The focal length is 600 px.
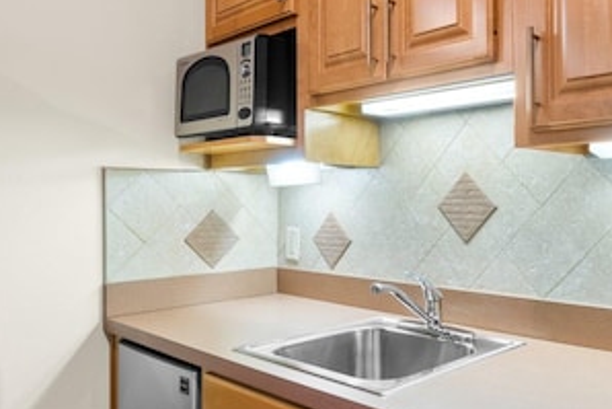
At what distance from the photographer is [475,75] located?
1.24 m

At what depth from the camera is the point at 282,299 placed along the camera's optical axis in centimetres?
219

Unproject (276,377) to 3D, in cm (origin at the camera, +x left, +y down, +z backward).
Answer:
(5, 35, -125)

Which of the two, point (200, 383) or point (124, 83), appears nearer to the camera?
point (200, 383)

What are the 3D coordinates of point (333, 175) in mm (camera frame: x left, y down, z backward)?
(-110, -100, -2084)

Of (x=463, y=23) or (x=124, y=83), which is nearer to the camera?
(x=463, y=23)

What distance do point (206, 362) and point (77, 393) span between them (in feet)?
2.26

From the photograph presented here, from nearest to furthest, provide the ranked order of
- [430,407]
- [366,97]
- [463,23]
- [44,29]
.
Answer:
[430,407]
[463,23]
[366,97]
[44,29]

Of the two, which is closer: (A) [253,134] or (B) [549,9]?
(B) [549,9]

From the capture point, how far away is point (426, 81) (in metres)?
1.35

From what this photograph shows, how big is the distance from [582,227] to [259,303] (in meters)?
1.16

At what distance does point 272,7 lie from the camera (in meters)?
1.80

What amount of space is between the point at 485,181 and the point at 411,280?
38cm

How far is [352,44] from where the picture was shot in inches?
59.8

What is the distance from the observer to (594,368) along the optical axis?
45.6 inches

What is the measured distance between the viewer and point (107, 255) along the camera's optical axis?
6.59ft

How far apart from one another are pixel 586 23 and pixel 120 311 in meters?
1.61

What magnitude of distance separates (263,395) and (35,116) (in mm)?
1118

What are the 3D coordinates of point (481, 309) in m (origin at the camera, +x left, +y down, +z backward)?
(-0.48, 0.29, -1.57)

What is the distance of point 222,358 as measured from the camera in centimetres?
141

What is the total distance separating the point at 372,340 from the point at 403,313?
0.49 feet

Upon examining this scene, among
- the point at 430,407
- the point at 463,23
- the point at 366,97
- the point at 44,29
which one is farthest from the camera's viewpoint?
the point at 44,29
